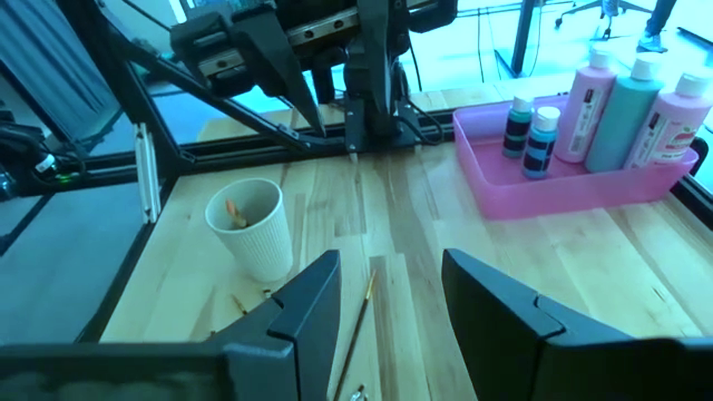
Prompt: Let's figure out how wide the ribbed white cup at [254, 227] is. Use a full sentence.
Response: The real-world width of the ribbed white cup at [254, 227] is close to 8 centimetres.

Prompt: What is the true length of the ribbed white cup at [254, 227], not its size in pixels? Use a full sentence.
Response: Tip to tip, the ribbed white cup at [254, 227] measures about 12 centimetres.

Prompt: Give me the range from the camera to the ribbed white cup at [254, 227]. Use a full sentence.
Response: The distance between the lens and the ribbed white cup at [254, 227] is 36 centimetres.

